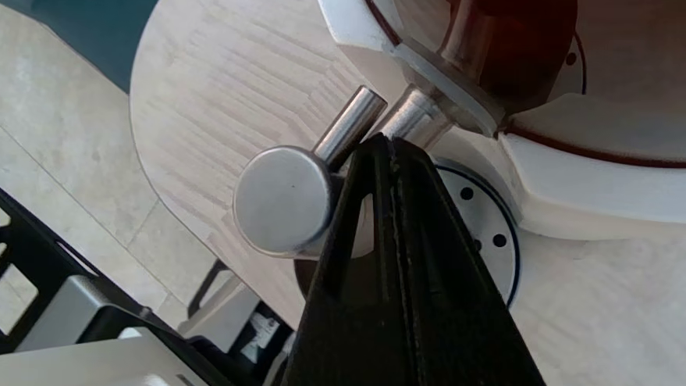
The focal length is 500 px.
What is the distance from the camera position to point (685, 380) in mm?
295

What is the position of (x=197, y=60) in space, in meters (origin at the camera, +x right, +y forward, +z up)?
(-0.129, 0.443, 0.117)

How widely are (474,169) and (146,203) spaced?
1.305 m

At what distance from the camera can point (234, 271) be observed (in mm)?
401

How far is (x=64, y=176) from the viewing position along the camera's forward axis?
5.124 ft

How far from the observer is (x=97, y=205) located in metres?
1.502

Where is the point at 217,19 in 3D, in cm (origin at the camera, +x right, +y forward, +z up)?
(-11.1, 44.1, 15.3)

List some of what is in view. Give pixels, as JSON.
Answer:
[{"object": "tap", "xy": [283, 199]}]

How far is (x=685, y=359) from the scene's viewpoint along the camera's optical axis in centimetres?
29.6

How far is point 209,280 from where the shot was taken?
1.077 m

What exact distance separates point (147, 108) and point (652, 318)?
423mm

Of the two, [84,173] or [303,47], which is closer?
[303,47]

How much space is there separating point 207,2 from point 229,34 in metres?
0.042

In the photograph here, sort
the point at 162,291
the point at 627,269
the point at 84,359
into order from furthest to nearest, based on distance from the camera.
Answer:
the point at 162,291 > the point at 84,359 > the point at 627,269

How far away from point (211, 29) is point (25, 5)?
0.808 meters

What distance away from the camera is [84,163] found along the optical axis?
1.537 metres

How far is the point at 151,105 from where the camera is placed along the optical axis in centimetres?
45.4

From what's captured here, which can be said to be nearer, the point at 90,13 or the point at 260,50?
the point at 260,50
